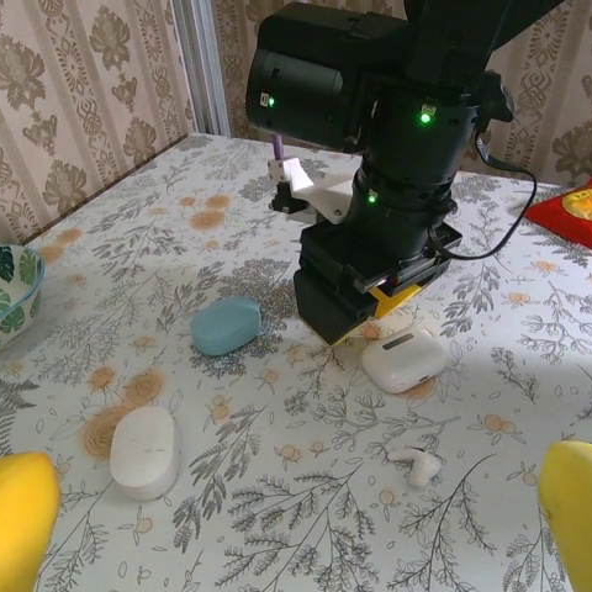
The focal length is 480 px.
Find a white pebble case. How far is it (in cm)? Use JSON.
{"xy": [144, 452], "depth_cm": 29.9}
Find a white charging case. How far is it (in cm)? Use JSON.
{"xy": [406, 359], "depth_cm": 35.1}
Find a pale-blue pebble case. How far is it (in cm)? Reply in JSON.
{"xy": [225, 326], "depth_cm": 38.4}
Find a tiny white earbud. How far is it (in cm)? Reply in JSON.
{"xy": [419, 465], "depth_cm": 29.4}
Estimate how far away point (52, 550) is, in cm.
28.2
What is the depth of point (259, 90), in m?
0.263
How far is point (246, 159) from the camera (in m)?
0.672
